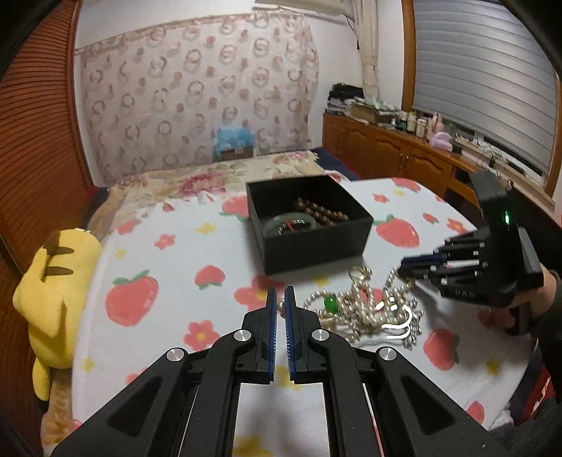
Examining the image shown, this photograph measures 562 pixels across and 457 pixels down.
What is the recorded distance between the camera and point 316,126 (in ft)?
6.93

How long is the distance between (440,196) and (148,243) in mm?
1504

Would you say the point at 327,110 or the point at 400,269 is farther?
the point at 327,110

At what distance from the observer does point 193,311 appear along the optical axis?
0.20 m

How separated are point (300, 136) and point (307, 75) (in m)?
0.69

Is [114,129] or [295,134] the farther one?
[295,134]

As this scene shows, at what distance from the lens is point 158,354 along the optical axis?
0.16 metres

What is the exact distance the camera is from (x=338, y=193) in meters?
0.30

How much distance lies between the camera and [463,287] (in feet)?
0.47

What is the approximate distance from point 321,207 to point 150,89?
78.79 inches

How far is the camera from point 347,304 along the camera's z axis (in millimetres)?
197

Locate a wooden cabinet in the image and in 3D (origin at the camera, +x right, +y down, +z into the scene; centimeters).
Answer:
(386,151), at (82.7, -68.1, 144.2)

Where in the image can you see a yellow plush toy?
(53, 292)

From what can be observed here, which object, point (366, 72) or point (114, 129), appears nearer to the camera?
point (114, 129)

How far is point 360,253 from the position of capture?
262 millimetres

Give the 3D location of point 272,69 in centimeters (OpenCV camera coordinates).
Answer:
(-7.6, -160.6, 158.3)

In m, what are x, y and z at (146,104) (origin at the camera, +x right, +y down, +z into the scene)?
(-1.191, -1.194, 1.372)

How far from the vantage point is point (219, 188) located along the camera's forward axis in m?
1.05

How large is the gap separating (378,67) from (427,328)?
2420 millimetres
